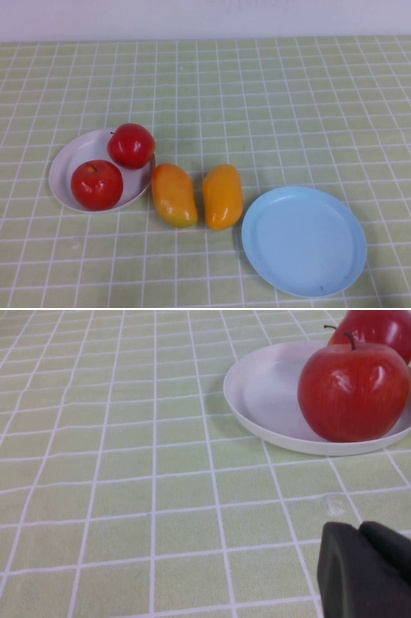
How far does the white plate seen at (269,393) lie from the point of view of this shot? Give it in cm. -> 39.6
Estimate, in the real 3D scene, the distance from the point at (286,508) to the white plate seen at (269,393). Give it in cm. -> 15.5
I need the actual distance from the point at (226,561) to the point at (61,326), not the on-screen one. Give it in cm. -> 47.5
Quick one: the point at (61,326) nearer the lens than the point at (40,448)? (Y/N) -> N
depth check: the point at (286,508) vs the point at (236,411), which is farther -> point at (236,411)
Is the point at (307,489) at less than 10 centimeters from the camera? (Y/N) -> N
